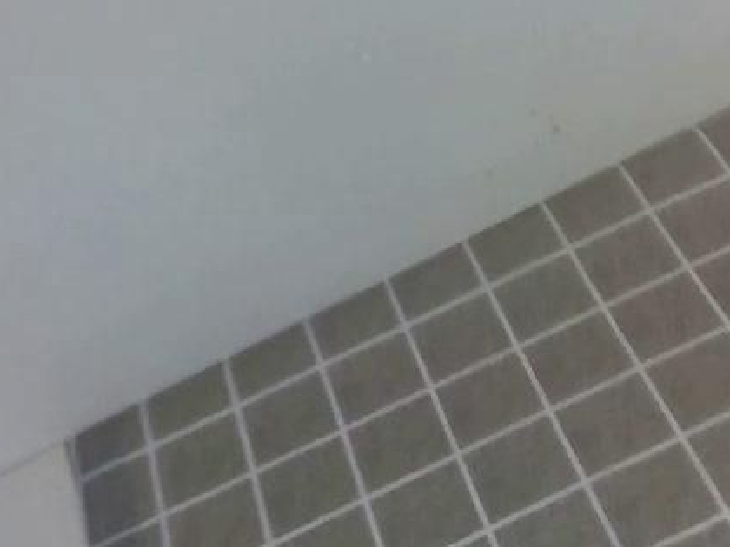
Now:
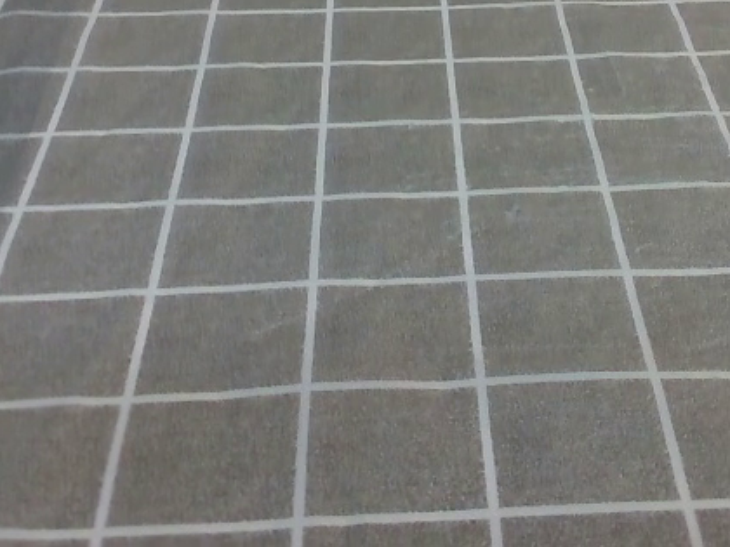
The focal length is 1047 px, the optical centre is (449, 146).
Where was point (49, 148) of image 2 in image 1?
out of view
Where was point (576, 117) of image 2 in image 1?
out of view
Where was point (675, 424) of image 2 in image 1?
out of view
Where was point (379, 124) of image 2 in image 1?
out of view
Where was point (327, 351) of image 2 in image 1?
out of view
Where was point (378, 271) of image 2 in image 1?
out of view
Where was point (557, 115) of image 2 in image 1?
out of view
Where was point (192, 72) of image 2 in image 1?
out of view
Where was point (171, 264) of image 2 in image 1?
out of view
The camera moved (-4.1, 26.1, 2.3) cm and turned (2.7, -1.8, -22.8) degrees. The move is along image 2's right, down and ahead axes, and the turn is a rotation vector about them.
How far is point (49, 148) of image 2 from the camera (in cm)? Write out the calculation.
Match in image 1: out of view, so can't triangulate
Depth by eye ≈ 39.5 cm
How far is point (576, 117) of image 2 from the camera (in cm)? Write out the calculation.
Match in image 1: out of view, so can't triangulate
Depth by eye ≈ 41.2 cm
